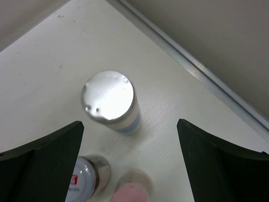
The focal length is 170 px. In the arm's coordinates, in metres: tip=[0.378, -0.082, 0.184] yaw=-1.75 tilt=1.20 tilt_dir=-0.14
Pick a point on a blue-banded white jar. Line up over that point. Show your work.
Blue-banded white jar: at (111, 102)
Where the gripper would land: (143, 141)
Error right in the picture ≈ -0.020 m
Error up in the picture ≈ 0.024 m
Picture right, in the arm's axes = (cos(yaw), sin(yaw)) = (cos(-1.75), sin(-1.75)) = (-0.178, -0.984)
Picture up, in the arm's axes = (-sin(yaw), cos(yaw)) = (0.984, -0.178)
Move = error right * picture right + error up * picture up = -0.020 * (-0.178, -0.984) + 0.024 * (0.984, -0.178) = (0.027, 0.015) m
New position = tip + move = (0.378, -0.082) + (0.027, 0.015) = (0.405, -0.067) m
Length of the move = sqrt(0.027^2 + 0.015^2) = 0.031 m
Lined up to begin with (within 0.02 m)? 0.031 >= 0.02, so no
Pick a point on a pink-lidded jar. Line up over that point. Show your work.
Pink-lidded jar: at (132, 192)
Where the gripper would land: (143, 141)
Error right in the picture ≈ -0.006 m
Error up in the picture ≈ -0.066 m
Picture right, in the arm's axes = (cos(yaw), sin(yaw)) = (cos(-1.75), sin(-1.75)) = (-0.178, -0.984)
Picture up, in the arm's axes = (-sin(yaw), cos(yaw)) = (0.984, -0.178)
Move = error right * picture right + error up * picture up = -0.006 * (-0.178, -0.984) + (-0.066) * (0.984, -0.178) = (-0.064, 0.018) m
New position = tip + move = (0.378, -0.082) + (-0.064, 0.018) = (0.314, -0.064) m
Length of the move = sqrt((-0.064)^2 + 0.018^2) = 0.066 m
Lined up to begin with (within 0.02 m)? 0.066 >= 0.02, so no
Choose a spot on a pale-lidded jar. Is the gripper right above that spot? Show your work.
Pale-lidded jar: at (86, 180)
Where the gripper would land: (143, 141)
Error right in the picture ≈ -0.064 m
Error up in the picture ≈ -0.054 m
Picture right, in the arm's axes = (cos(yaw), sin(yaw)) = (cos(-1.75), sin(-1.75)) = (-0.178, -0.984)
Picture up, in the arm's axes = (-sin(yaw), cos(yaw)) = (0.984, -0.178)
Move = error right * picture right + error up * picture up = -0.064 * (-0.178, -0.984) + (-0.054) * (0.984, -0.178) = (-0.042, 0.073) m
New position = tip + move = (0.378, -0.082) + (-0.042, 0.073) = (0.336, -0.009) m
Length of the move = sqrt((-0.042)^2 + 0.073^2) = 0.084 m
Lined up (within 0.02 m)? 0.084 >= 0.02, so no
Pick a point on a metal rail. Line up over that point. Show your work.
Metal rail: at (197, 67)
Where the gripper would land: (143, 141)
Error right in the picture ≈ 0.119 m
Error up in the picture ≈ 0.151 m
Picture right, in the arm's axes = (cos(yaw), sin(yaw)) = (cos(-1.75), sin(-1.75)) = (-0.178, -0.984)
Picture up, in the arm's axes = (-sin(yaw), cos(yaw)) = (0.984, -0.178)
Move = error right * picture right + error up * picture up = 0.119 * (-0.178, -0.984) + 0.151 * (0.984, -0.178) = (0.127, -0.144) m
New position = tip + move = (0.378, -0.082) + (0.127, -0.144) = (0.505, -0.226) m
Length of the move = sqrt(0.127^2 + (-0.144)^2) = 0.192 m
Lined up to begin with (within 0.02 m)? 0.192 >= 0.02, so no
